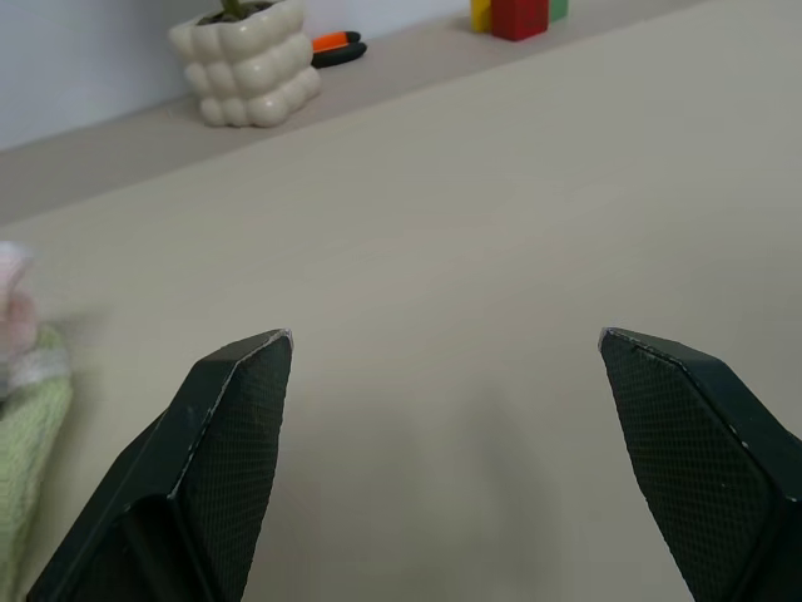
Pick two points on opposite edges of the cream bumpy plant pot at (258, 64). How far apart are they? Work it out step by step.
Physical size ≈ 10.7 cm
Opposite edges: (191, 86), (311, 47)
Size in pixels = √((311 - 191)² + (86 - 47)²) = 126 px
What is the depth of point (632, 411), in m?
0.090
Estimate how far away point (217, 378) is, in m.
0.072
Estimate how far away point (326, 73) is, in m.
0.493
